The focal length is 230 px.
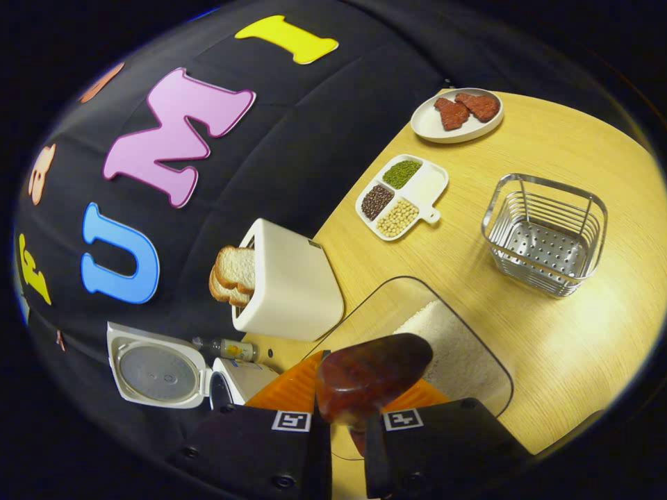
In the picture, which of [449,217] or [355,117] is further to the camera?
[355,117]

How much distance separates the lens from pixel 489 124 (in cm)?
21.9

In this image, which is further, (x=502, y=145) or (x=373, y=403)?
(x=502, y=145)

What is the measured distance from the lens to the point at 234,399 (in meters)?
0.24

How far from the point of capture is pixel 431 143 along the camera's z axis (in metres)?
0.34

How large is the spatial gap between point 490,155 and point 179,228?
658 mm

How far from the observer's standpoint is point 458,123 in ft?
0.93

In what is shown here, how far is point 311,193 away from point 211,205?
25.6 centimetres

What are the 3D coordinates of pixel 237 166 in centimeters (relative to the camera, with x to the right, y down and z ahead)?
(-22.4, -22.1, 45.0)

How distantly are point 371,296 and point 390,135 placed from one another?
1.687 ft

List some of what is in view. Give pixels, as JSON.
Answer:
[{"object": "wire chopstick holder", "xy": [544, 232]}, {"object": "clear rice tray", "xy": [454, 347]}, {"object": "spoon bowl", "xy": [374, 375]}]

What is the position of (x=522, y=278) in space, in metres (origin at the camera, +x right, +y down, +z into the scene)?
(0.189, 0.031, 0.162)

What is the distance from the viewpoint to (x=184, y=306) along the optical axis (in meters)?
0.55

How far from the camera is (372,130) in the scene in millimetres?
521

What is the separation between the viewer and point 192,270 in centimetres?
51.7

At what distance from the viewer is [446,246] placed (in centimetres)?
26.0

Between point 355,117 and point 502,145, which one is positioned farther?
point 355,117

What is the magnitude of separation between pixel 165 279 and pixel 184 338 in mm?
276
